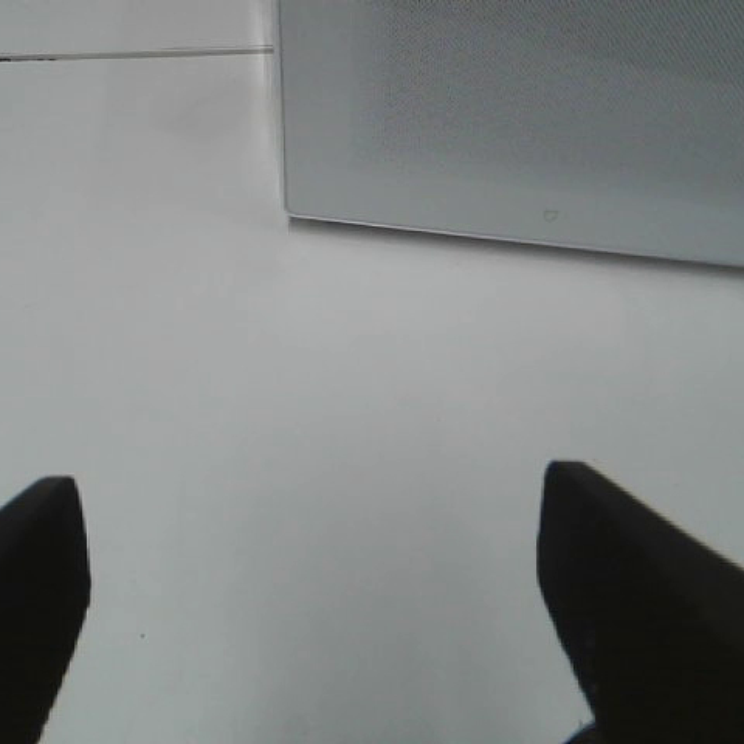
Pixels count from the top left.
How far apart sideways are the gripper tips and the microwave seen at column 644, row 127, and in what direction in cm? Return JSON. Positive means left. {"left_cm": -18.3}
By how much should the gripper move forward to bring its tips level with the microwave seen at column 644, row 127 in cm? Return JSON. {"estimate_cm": 33.3}
